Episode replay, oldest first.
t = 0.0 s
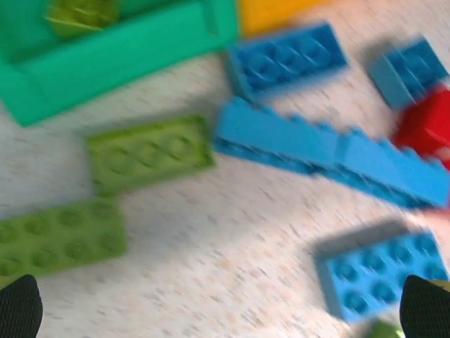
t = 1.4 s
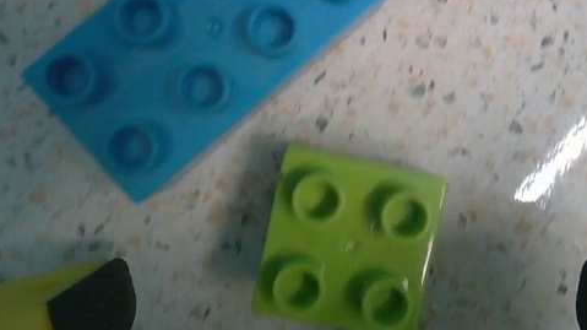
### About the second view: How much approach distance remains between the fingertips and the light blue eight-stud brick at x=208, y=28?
16 mm.

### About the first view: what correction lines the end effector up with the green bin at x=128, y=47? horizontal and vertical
Left 45 mm; up 38 mm.

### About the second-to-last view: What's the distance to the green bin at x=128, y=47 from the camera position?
181 mm.

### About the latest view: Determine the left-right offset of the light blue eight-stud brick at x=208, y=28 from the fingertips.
Left 27 mm.

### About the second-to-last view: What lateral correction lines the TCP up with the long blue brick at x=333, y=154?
Right 57 mm.

